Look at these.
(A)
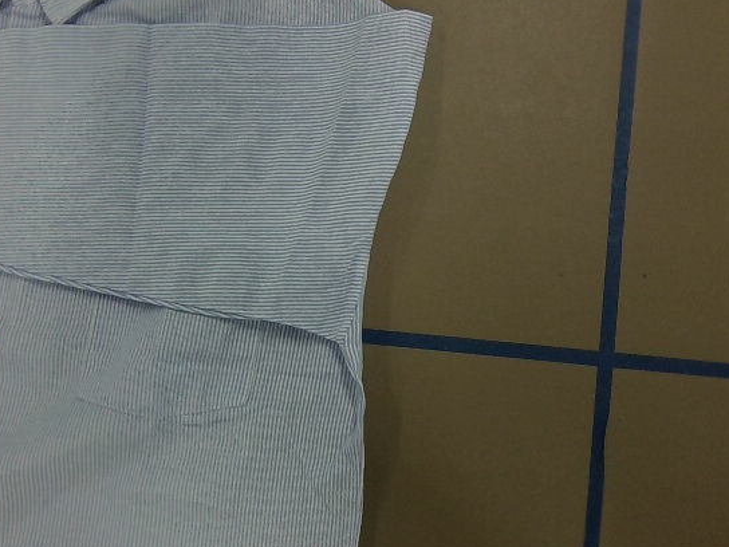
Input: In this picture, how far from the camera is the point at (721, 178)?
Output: About 16.5 inches
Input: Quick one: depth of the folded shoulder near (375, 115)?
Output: About 15.8 inches
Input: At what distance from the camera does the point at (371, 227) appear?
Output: About 15.5 inches
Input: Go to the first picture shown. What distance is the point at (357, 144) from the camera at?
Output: About 15.7 inches
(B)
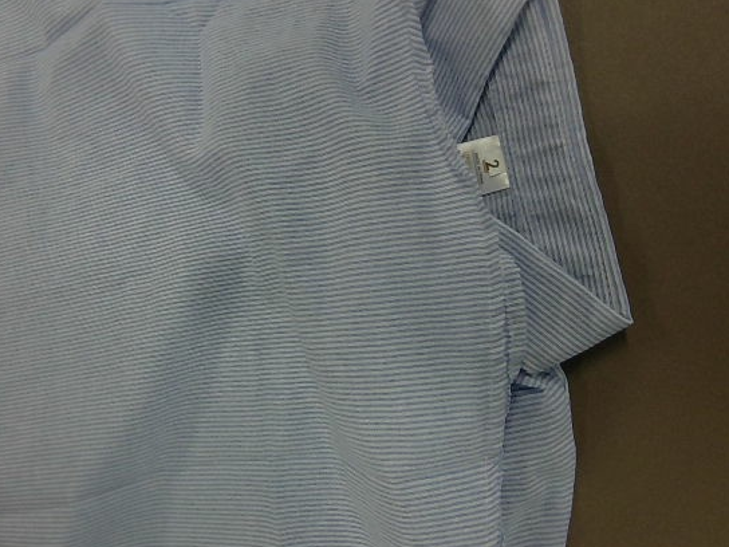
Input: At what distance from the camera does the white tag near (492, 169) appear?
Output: About 11.5 inches
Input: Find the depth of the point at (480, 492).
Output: About 10.4 inches
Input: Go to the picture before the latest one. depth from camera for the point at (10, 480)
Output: About 15.2 inches
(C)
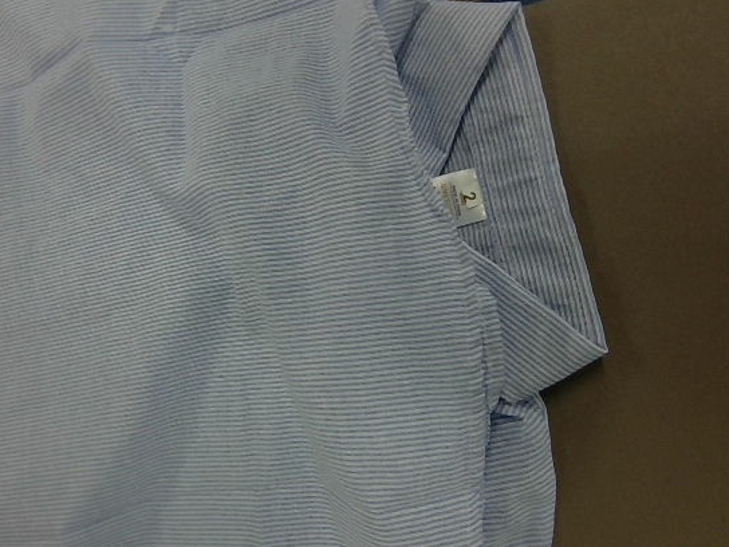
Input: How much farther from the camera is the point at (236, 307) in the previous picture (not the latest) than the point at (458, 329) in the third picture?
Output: 2.4 inches
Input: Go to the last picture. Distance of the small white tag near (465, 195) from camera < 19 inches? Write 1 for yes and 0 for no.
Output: 1
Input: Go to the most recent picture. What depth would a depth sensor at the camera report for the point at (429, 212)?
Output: About 10.6 inches
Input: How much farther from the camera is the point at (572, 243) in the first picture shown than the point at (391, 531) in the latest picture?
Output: 5.7 inches
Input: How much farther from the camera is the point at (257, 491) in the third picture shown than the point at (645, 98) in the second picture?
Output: 1.7 inches
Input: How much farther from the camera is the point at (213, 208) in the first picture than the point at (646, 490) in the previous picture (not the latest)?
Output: 5.2 inches
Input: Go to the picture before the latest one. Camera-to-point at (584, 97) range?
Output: About 11.1 inches
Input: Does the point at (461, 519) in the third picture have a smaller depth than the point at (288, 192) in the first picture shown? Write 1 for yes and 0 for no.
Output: 1
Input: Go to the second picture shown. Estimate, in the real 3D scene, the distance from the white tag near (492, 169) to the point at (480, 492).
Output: About 5.7 inches
